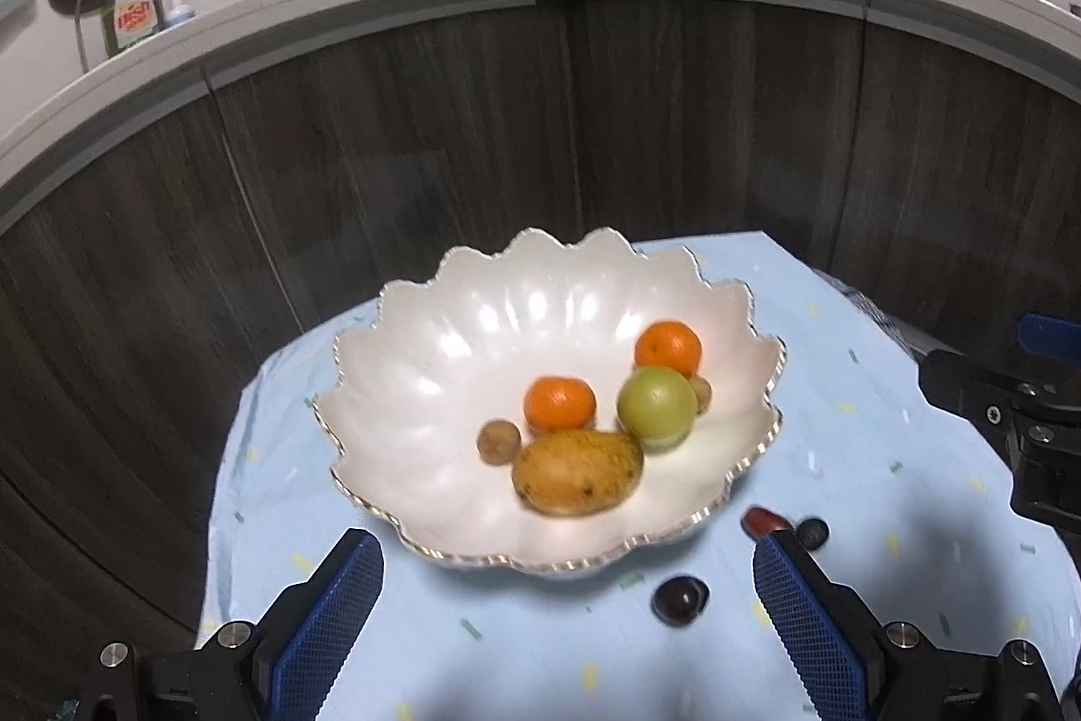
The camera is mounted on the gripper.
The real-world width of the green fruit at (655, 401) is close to 0.05 m.
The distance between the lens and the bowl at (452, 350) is 0.37 m.
